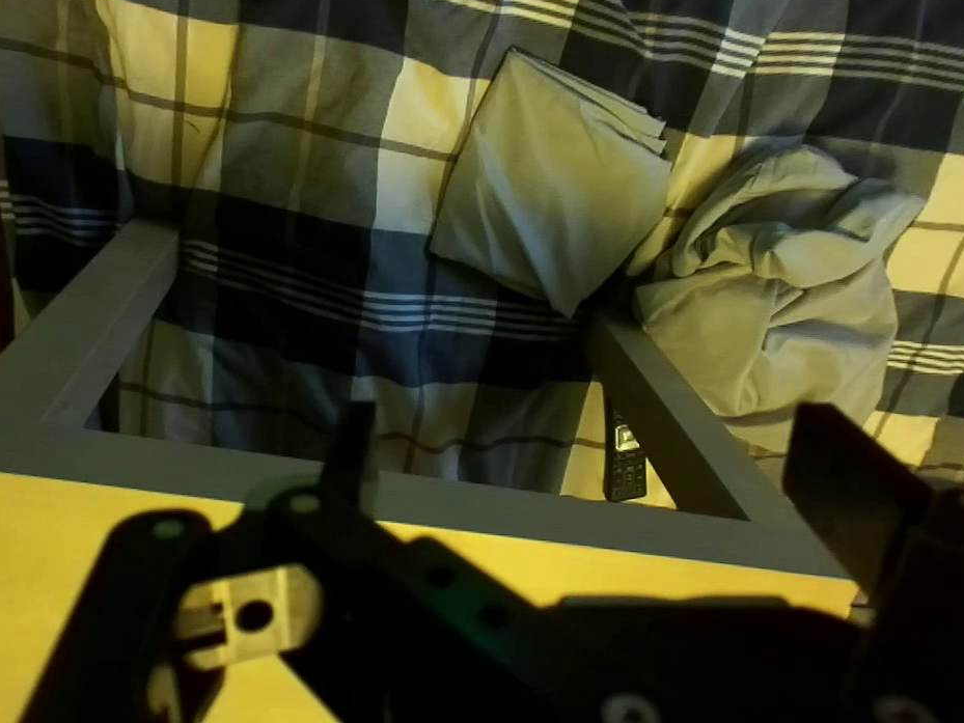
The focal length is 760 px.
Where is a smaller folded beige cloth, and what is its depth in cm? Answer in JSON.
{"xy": [558, 184], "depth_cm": 72.4}
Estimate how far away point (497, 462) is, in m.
0.88
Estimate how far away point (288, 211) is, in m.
0.69
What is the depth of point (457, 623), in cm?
8.3
